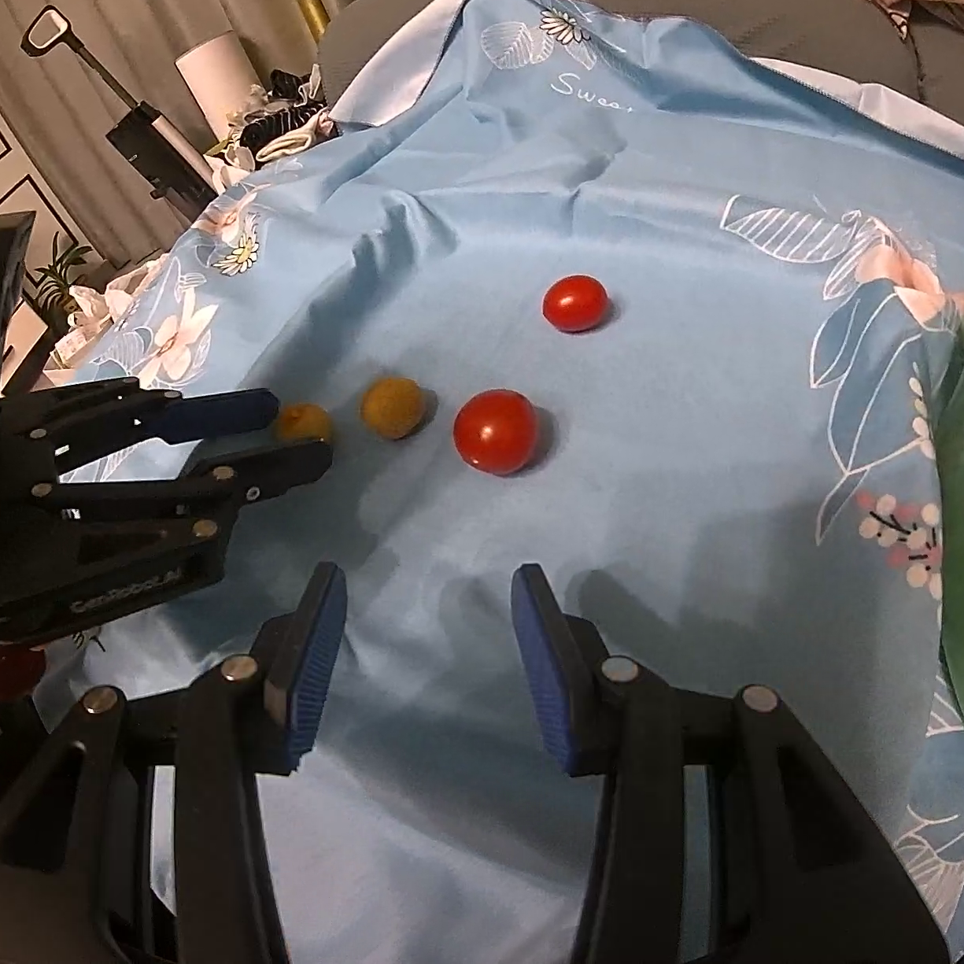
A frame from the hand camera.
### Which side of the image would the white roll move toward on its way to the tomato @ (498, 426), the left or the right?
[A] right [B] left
[A]

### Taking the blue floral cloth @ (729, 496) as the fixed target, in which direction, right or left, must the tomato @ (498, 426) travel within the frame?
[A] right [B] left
[A]

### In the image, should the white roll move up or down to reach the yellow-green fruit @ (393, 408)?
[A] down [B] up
[A]

